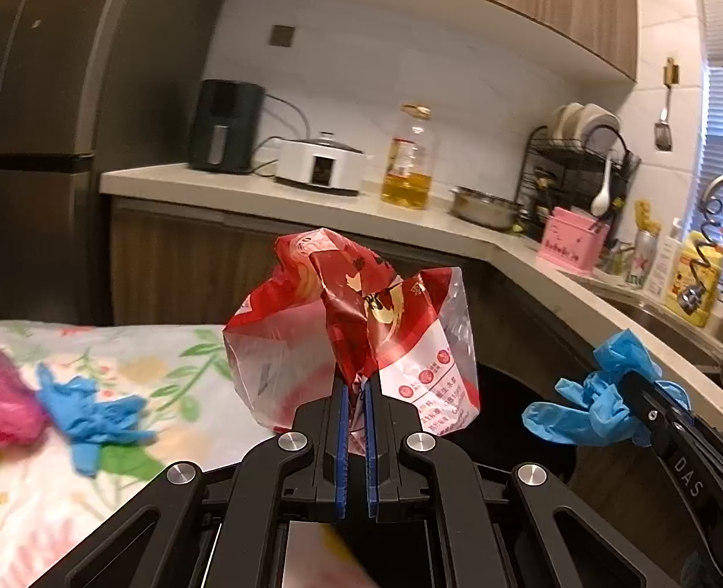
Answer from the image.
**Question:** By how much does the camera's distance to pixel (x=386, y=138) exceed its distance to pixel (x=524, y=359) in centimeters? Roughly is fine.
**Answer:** about 59 cm

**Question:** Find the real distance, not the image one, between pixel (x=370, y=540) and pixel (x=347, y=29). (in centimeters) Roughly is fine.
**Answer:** about 145 cm

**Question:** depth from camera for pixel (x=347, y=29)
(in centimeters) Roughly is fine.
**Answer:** about 107 cm

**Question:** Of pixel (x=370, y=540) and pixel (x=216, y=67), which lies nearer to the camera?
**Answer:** pixel (x=370, y=540)

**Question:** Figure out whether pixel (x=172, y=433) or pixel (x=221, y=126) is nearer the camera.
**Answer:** pixel (x=172, y=433)

